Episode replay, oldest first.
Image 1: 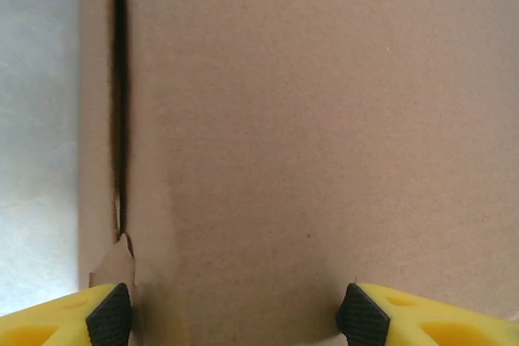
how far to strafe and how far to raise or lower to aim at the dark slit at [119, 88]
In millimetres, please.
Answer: 36 millimeters to the left; 47 millimeters up
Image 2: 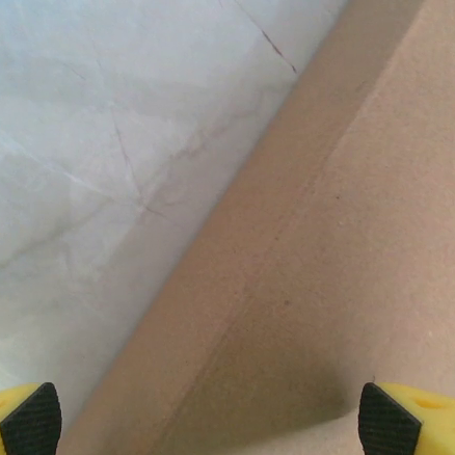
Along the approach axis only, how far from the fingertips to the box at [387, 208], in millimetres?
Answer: 25 millimeters
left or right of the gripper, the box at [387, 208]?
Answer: right
